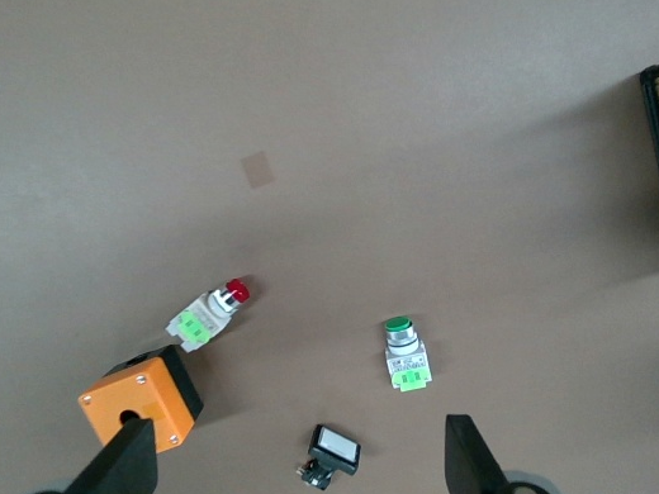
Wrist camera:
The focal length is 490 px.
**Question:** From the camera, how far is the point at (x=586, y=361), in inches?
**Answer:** ~18.4 in

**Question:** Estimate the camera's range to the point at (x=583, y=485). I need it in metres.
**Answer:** ~0.494 m

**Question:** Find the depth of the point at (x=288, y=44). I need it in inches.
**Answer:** ~16.8 in

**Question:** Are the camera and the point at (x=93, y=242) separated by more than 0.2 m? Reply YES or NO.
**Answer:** YES

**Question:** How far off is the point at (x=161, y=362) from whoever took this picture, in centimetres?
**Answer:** ~46.0 cm

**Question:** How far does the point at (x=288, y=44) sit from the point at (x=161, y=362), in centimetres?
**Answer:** ~31.1 cm

